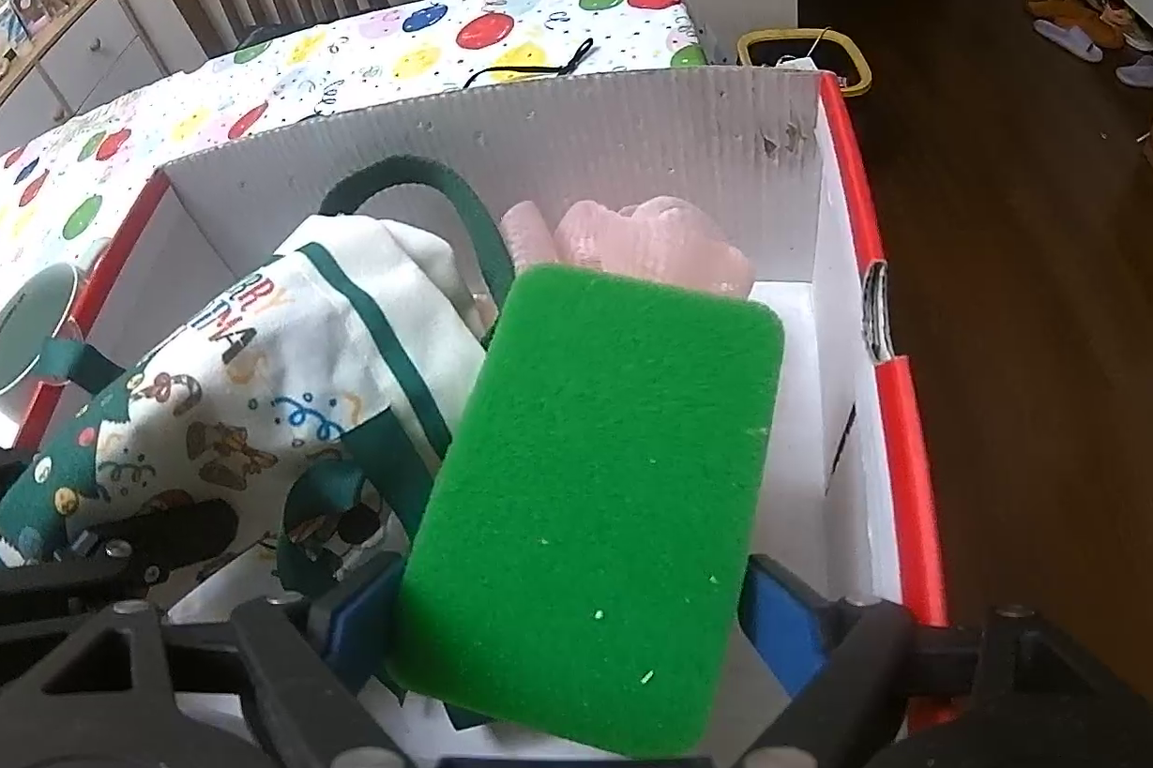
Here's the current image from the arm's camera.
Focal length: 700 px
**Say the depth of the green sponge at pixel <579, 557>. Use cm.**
13.2 cm

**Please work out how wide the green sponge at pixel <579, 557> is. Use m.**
0.063 m

